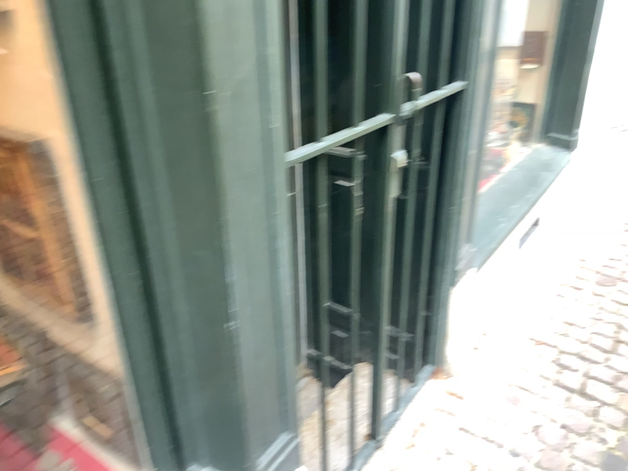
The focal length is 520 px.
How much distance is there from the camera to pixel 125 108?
2.48ft

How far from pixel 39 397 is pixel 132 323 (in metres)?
0.54

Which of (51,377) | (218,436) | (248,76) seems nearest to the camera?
(248,76)

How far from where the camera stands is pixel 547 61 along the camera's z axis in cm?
292

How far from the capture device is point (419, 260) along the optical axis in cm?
183

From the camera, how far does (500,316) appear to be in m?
2.30

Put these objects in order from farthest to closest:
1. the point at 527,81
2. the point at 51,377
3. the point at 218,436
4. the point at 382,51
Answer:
the point at 527,81, the point at 382,51, the point at 51,377, the point at 218,436

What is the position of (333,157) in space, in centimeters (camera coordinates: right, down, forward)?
(5, -17, 111)

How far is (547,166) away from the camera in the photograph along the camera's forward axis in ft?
9.18

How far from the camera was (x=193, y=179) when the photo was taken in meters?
0.77

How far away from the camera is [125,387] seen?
39.0 inches

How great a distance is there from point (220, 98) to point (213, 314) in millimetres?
354

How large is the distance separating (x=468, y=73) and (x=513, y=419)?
1.16 metres

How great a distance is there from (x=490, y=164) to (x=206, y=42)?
2.53 meters

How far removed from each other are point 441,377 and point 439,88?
1.07 metres

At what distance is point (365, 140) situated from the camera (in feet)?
3.79

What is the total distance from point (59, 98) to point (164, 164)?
6.6 inches

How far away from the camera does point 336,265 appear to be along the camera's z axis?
124 centimetres

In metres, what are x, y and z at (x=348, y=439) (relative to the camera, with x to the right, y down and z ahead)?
(0.12, 0.64, 1.65)

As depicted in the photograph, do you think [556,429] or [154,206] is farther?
[556,429]

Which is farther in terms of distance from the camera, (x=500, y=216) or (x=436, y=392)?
(x=500, y=216)

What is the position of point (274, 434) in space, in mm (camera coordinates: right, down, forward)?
(-69, 403, 1063)

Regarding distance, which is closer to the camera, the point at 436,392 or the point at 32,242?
the point at 32,242
